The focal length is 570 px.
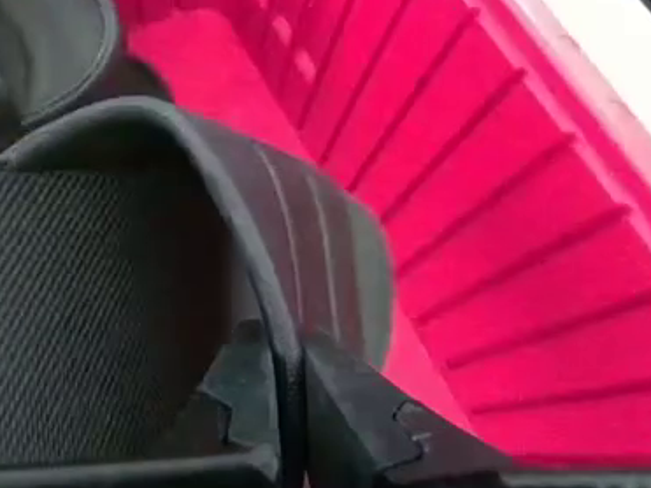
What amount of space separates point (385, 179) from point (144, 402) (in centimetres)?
21.7

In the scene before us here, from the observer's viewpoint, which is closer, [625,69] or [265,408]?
[265,408]

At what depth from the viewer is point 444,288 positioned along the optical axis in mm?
336

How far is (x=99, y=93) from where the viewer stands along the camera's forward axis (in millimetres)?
269

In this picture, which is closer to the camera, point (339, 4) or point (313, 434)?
point (313, 434)

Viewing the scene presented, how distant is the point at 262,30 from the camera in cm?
38.7

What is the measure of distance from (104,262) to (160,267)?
1.7cm

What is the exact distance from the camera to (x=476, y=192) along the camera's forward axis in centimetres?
27.7

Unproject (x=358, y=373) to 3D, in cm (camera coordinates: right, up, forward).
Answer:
(0.5, -1.9, 8.5)

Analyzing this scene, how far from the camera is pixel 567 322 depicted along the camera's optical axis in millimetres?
267

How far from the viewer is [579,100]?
0.22 m

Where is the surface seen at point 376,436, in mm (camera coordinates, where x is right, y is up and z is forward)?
(6, -22, 67)

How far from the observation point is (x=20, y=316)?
0.14 metres

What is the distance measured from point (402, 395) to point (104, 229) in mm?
101

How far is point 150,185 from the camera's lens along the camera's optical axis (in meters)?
0.15

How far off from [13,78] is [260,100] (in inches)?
7.33

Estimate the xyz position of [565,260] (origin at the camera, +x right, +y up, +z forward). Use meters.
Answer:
(0.097, -0.007, 0.252)

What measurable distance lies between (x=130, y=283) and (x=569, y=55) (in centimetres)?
18.1

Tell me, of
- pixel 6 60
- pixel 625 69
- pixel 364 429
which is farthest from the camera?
pixel 625 69

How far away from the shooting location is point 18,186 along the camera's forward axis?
0.440 ft

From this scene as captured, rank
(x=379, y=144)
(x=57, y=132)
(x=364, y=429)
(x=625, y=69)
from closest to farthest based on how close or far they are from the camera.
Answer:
(x=364, y=429)
(x=57, y=132)
(x=379, y=144)
(x=625, y=69)

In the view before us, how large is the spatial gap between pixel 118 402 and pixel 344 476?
0.10 metres

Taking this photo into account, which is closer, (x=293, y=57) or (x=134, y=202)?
(x=134, y=202)
